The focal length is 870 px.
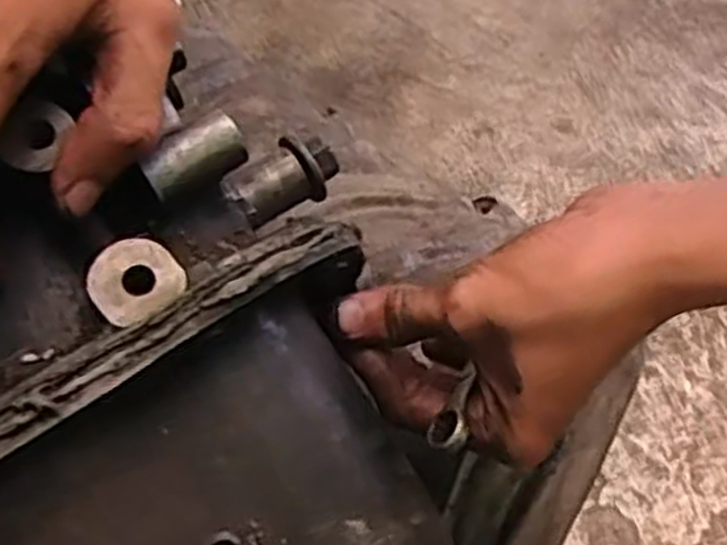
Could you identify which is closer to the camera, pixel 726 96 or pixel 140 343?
pixel 140 343

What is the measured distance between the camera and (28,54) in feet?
0.727

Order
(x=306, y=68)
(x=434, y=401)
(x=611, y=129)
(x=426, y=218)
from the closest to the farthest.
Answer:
(x=434, y=401), (x=426, y=218), (x=611, y=129), (x=306, y=68)

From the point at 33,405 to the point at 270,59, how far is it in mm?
1436

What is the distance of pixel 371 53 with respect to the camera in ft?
5.081

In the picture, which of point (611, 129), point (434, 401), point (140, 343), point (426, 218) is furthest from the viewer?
point (611, 129)

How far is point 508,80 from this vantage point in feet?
4.802

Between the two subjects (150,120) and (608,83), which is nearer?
(150,120)

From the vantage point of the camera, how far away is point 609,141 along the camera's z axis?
4.405ft

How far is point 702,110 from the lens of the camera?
1368 mm

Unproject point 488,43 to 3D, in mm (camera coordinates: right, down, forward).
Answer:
(225, -411, 1533)

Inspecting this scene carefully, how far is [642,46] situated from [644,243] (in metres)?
1.354

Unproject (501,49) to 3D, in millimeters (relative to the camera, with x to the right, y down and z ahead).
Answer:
(247, -400, 1524)

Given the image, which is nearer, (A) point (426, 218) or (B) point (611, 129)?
(A) point (426, 218)

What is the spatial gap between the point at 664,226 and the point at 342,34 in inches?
54.94

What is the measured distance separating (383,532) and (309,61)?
4.542 ft

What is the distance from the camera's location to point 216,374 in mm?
258

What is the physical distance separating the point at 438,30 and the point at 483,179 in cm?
39.8

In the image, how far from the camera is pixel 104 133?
0.234m

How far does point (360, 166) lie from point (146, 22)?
11.91 inches

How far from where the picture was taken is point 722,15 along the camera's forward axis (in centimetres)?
151.1

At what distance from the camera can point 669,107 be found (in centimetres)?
138.1

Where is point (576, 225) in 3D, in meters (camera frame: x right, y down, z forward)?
(0.069, -0.015, 0.276)
